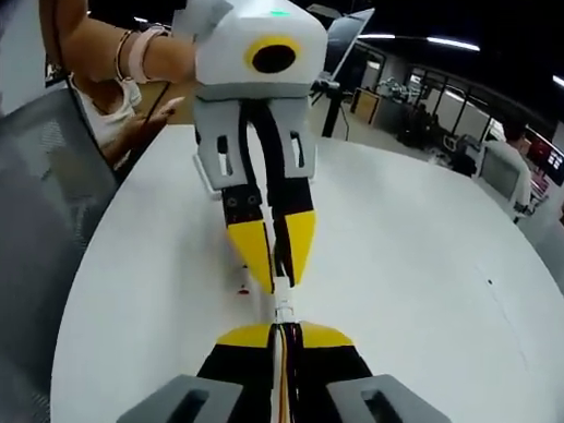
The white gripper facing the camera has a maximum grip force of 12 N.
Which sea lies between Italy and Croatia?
The Adriatic Sea lies between Italy and Croatia.
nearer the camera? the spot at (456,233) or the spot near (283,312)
the spot near (283,312)
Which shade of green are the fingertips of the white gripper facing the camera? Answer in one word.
Yellow
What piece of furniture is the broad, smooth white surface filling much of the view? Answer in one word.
Table
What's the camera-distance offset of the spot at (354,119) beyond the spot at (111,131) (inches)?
about 162 inches
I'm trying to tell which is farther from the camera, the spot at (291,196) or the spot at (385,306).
the spot at (385,306)
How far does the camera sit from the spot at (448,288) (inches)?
about 10 inches
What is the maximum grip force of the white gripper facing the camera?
The maximum grip force of the white gripper is 12 N.
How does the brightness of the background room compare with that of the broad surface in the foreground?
The background room is much darker than the brightly lit foreground surface.
